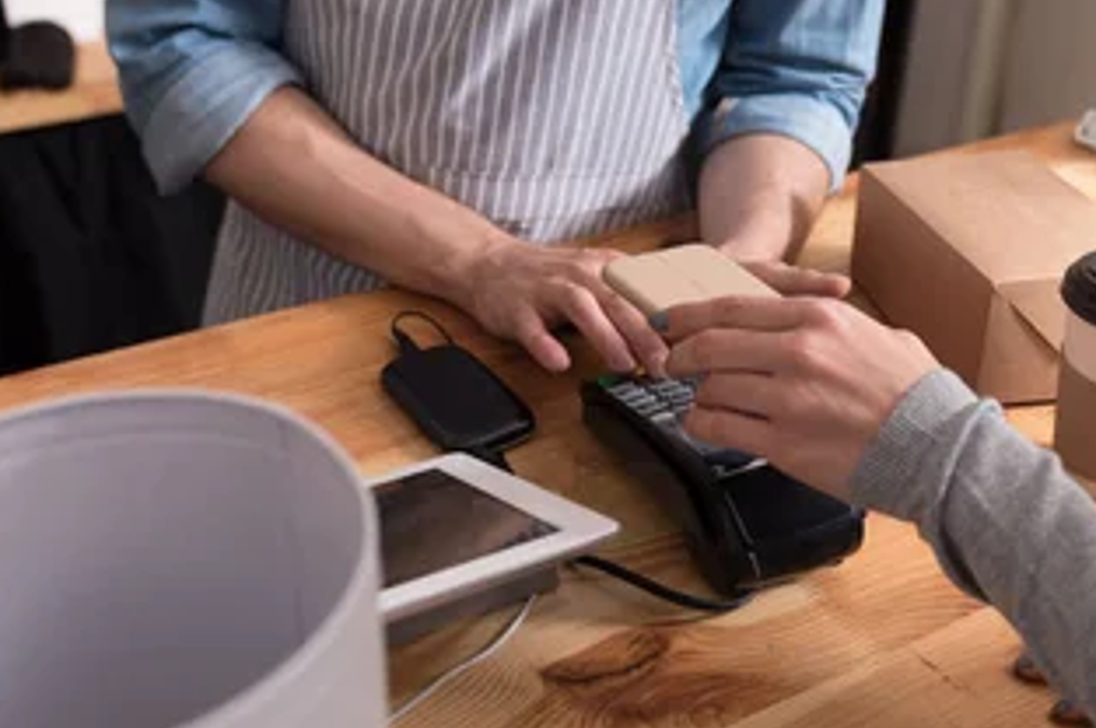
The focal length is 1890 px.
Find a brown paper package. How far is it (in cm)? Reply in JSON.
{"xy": [978, 260], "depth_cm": 109.5}
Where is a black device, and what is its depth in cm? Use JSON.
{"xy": [719, 488], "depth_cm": 95.4}
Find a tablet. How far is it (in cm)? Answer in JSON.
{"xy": [467, 533], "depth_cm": 92.9}
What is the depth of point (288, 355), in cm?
113.3
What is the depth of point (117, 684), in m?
0.65
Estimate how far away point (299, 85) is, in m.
1.30
